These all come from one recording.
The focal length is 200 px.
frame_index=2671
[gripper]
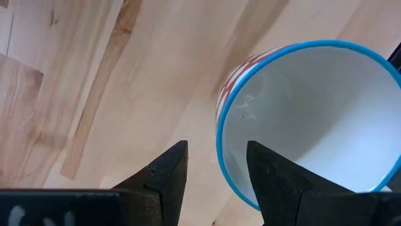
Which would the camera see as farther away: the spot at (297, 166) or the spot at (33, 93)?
The spot at (33, 93)
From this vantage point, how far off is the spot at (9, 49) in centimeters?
18.3 centimeters
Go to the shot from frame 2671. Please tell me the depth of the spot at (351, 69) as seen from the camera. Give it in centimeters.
9.7 centimeters
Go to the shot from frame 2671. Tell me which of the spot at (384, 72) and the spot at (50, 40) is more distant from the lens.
The spot at (50, 40)
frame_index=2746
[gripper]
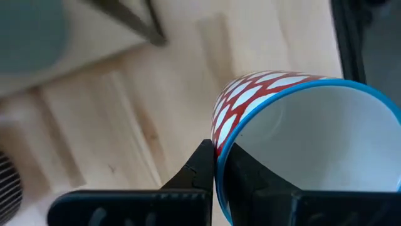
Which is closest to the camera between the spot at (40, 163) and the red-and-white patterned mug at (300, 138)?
The red-and-white patterned mug at (300, 138)
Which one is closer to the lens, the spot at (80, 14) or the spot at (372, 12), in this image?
The spot at (80, 14)
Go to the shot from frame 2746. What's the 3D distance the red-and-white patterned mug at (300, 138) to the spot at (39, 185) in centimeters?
29.6 centimeters
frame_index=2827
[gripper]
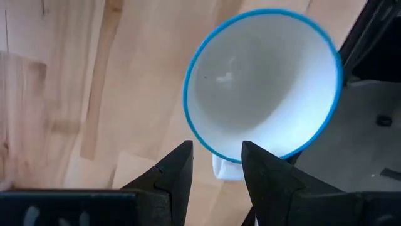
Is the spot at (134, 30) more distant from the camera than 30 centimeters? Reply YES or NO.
NO
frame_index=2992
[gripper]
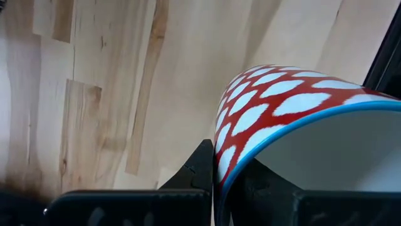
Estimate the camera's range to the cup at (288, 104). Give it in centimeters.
6.6 centimeters
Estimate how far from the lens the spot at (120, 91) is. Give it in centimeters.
23.2 centimeters
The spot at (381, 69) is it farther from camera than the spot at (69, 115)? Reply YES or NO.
NO
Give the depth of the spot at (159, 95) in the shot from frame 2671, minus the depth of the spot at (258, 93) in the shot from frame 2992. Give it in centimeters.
10.7 centimeters
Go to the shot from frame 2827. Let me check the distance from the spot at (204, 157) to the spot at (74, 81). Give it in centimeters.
16.3 centimeters
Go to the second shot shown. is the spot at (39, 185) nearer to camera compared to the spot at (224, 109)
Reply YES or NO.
NO
